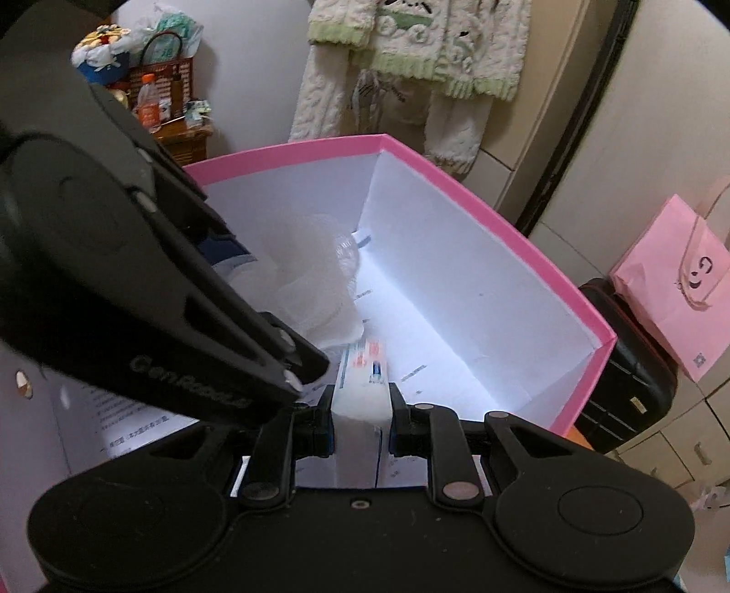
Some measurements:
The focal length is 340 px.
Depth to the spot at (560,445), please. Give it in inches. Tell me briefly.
Approximately 2.6 in.
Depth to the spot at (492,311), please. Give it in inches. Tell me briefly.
Approximately 8.3 in.
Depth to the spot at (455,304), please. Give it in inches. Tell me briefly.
Approximately 9.2 in.
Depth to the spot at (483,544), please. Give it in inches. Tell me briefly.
Approximately 1.6 in.
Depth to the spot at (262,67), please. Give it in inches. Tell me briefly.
Approximately 38.4 in.
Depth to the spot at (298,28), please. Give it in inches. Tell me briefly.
Approximately 35.5 in.
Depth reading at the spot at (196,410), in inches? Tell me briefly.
It's 2.6 in away.
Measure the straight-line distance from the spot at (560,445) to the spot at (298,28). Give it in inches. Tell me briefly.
Just about 55.4 in.
